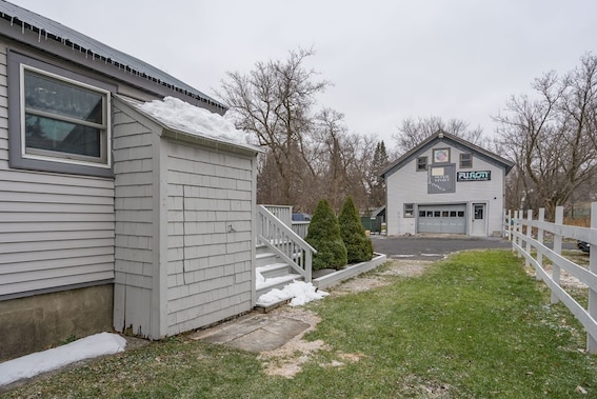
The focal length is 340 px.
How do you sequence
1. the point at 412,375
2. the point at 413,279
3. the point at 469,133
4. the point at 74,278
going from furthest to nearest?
the point at 469,133 → the point at 413,279 → the point at 74,278 → the point at 412,375

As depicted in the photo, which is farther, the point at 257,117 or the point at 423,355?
the point at 257,117

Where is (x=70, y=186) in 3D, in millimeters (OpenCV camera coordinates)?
(-2521, -139, 3619)

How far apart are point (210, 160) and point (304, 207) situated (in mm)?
20729

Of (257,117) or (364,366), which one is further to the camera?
(257,117)

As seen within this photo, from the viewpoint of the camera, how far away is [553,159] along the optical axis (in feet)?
80.9

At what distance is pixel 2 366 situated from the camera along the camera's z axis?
2.92 meters

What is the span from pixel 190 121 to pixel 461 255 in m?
10.6

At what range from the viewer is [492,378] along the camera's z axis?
9.51ft

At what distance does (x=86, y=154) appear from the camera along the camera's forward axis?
3.89 meters

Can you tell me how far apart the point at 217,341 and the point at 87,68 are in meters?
3.51

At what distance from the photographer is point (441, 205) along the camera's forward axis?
2192cm

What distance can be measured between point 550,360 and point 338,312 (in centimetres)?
253

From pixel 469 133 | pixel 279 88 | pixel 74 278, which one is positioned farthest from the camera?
pixel 469 133

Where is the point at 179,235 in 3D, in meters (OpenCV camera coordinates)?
(-1.41, 0.42, 3.92)

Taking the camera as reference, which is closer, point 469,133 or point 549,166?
point 549,166

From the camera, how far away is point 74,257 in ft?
12.0

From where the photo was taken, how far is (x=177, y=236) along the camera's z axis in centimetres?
389

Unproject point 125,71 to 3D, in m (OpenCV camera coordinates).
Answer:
(-2.21, -1.64, 4.25)

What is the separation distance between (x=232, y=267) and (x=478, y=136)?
4006 cm

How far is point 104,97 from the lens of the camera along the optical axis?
4.09 meters

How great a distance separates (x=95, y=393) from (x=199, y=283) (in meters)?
1.69

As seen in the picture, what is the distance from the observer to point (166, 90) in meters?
4.88
